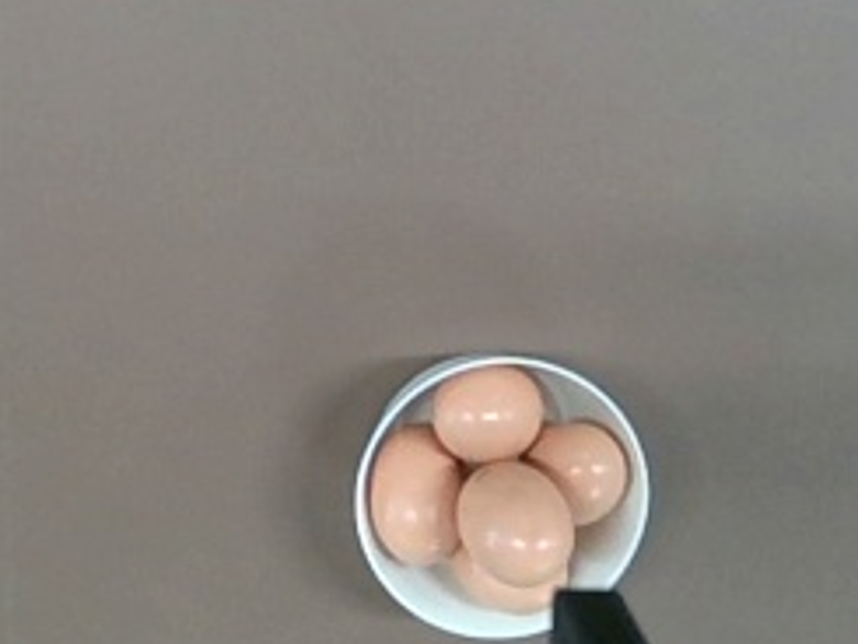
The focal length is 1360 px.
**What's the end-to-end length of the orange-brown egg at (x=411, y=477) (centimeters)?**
5.5 centimeters

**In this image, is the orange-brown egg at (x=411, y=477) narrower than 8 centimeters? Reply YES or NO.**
YES

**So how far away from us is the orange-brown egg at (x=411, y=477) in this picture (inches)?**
21.4 inches

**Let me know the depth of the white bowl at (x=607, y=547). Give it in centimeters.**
55.0 centimeters

